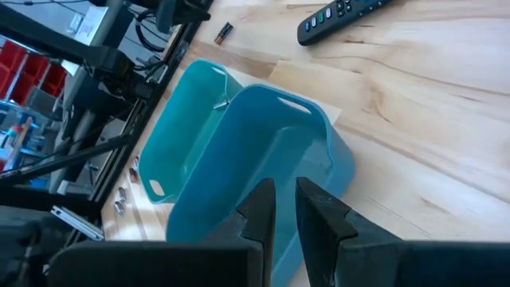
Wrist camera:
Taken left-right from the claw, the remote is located 0.088 m to the right.
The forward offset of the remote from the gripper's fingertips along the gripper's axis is 0.246 m.
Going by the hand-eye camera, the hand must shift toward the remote up.
